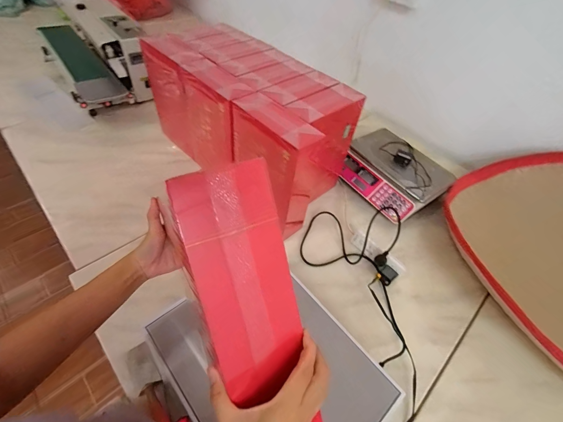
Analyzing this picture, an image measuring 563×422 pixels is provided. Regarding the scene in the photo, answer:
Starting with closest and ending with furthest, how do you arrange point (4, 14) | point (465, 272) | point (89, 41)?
point (465, 272), point (89, 41), point (4, 14)

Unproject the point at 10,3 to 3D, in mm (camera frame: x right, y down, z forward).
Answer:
(-1514, -1159, 1576)

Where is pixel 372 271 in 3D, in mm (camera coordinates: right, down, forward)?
(266, 176, 837)

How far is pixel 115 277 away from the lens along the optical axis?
1.404ft

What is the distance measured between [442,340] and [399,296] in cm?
14.2

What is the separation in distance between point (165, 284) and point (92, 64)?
4.188 feet

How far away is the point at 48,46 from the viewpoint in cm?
132.5

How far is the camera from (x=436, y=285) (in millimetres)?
852

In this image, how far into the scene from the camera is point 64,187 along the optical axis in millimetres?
959

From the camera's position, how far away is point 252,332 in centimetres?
28.5

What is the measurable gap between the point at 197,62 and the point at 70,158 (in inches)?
24.23

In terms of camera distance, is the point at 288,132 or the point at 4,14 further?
the point at 4,14

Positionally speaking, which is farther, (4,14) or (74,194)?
(4,14)

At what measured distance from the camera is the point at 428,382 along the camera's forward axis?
0.68 m

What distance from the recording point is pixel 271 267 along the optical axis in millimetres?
288

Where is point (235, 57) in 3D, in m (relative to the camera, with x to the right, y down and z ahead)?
(-0.142, -0.476, 0.874)

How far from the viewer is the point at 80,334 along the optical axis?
0.40 m

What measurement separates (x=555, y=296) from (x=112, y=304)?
135.9 cm

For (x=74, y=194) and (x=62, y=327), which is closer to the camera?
(x=62, y=327)

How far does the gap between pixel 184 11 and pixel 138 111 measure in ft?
4.15

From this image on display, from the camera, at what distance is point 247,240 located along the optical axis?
0.27m

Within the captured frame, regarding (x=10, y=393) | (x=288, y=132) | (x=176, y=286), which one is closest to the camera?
(x=10, y=393)

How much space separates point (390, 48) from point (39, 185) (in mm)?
1562
